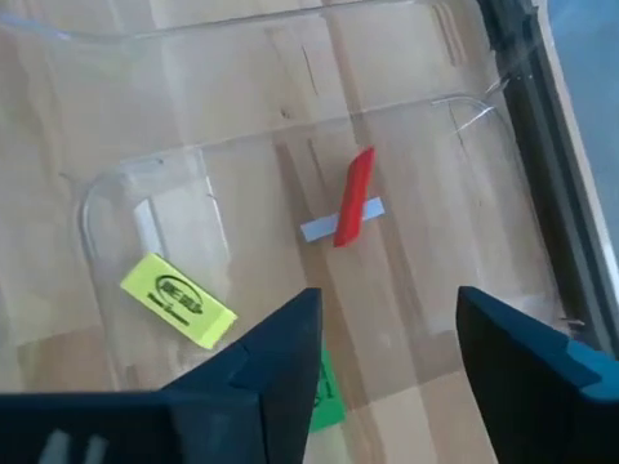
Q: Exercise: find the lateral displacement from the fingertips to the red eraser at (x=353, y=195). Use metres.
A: 0.011 metres to the left
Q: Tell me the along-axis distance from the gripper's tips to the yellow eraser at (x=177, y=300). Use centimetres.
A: 7.1 centimetres
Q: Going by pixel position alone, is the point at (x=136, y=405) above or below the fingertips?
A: below
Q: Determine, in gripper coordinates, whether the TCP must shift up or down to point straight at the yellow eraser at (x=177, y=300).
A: down
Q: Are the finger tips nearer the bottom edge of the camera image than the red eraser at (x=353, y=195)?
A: yes
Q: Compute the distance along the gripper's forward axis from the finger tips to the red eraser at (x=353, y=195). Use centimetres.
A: 11.6 centimetres
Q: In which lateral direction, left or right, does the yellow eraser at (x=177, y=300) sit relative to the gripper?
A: left
